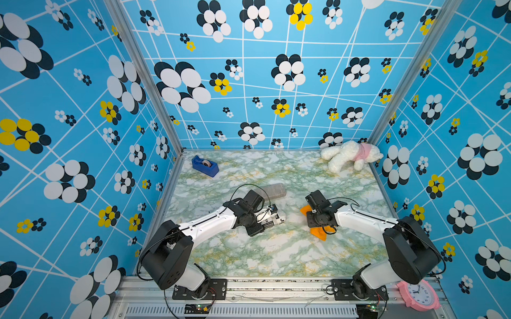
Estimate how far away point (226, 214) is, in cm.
58.6
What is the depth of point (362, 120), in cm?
110.7
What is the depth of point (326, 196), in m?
1.04
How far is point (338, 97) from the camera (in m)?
1.00
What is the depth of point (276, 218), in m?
0.85
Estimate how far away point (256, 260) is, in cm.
82.6
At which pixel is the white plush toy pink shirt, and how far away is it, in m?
(359, 153), 1.078 m
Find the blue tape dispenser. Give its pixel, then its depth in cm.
(210, 168), 106.4 cm
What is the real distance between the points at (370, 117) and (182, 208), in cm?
111.4
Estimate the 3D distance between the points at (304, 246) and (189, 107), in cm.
89.1
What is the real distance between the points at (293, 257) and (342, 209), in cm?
34.3
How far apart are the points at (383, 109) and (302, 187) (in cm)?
59.7
